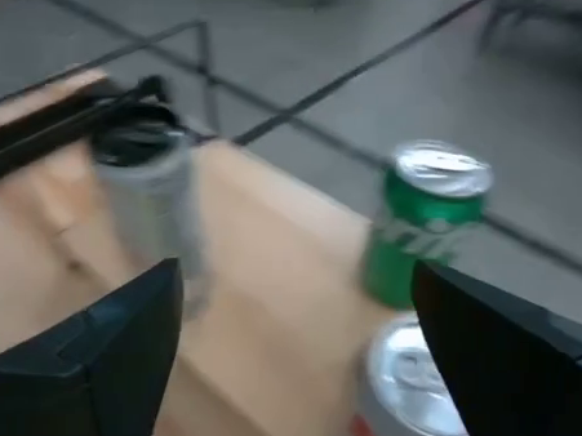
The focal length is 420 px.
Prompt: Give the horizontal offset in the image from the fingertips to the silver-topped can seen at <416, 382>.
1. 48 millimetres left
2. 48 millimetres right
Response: 2. 48 millimetres right

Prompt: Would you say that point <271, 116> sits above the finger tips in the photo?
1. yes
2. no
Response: 1. yes

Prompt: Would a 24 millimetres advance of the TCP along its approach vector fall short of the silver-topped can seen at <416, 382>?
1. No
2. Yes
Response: 2. Yes

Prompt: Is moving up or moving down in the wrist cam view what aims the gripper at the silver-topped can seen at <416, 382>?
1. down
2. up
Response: 1. down

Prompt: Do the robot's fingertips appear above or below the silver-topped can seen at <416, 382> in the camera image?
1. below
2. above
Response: 2. above

